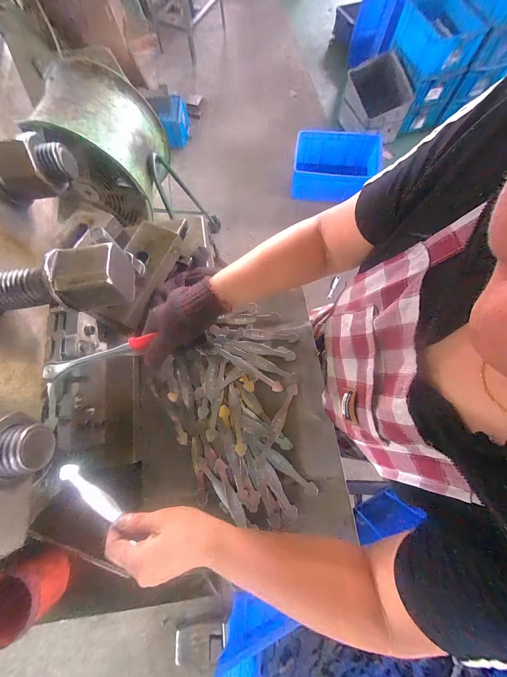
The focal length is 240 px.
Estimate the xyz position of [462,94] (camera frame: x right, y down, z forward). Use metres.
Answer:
(1.392, -1.619, 1.621)

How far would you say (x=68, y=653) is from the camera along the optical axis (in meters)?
1.002

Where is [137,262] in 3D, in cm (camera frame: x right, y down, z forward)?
(-20.7, -13.6, 43.4)

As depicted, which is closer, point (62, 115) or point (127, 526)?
point (127, 526)

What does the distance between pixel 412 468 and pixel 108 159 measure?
41.78 inches

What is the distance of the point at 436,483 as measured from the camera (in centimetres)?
22.4

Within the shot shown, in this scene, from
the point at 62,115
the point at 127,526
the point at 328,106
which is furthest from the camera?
the point at 328,106

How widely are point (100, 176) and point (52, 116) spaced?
0.164 metres

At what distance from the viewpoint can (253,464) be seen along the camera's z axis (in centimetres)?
39.3

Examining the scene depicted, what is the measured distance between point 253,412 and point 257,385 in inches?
1.85

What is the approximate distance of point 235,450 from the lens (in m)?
0.399

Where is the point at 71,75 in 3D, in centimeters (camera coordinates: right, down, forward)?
(-57.3, -82.6, 76.6)

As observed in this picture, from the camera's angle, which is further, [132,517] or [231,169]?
[231,169]

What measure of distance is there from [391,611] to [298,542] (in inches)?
4.03

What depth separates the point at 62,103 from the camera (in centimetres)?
72.2

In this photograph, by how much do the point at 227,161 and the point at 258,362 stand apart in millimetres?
1989

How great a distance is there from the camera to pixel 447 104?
1.655m

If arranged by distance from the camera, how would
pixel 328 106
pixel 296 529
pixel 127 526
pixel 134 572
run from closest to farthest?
pixel 134 572 < pixel 127 526 < pixel 296 529 < pixel 328 106

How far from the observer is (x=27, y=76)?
1.249 metres

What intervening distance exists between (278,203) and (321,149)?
17.14 inches

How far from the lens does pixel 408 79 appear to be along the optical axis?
1.597 metres

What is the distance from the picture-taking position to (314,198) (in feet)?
5.389

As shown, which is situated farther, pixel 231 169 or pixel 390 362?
pixel 231 169
